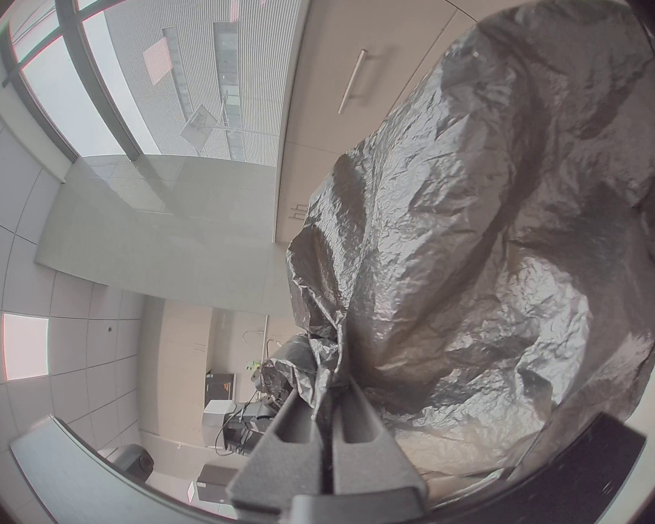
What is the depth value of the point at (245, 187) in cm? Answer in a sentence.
The image puts the point at (245, 187) at a depth of 125 cm.
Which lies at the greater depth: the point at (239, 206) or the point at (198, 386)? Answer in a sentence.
Ranking the point at (239, 206) and the point at (198, 386) by depth, the farther comes out as the point at (198, 386).
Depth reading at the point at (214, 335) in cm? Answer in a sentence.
From the viewpoint of this photo, the point at (214, 335) is 241 cm away.
